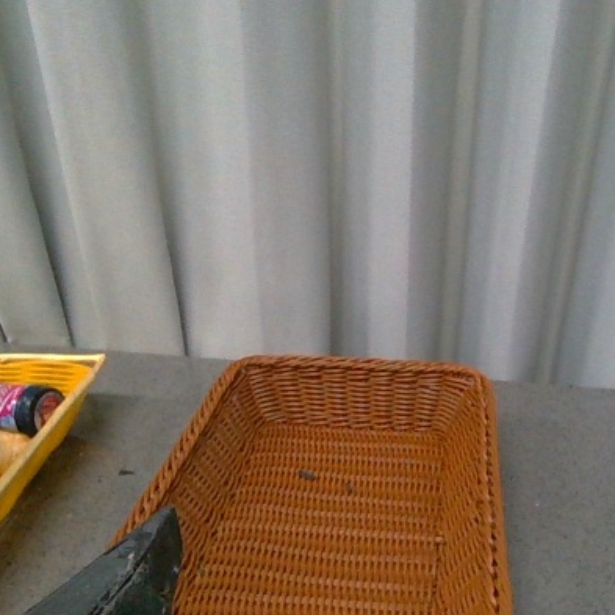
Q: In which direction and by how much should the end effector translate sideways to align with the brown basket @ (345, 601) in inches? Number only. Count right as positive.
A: -1.1
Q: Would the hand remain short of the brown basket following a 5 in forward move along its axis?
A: yes
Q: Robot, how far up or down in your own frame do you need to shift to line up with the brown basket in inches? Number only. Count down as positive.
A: 10.4
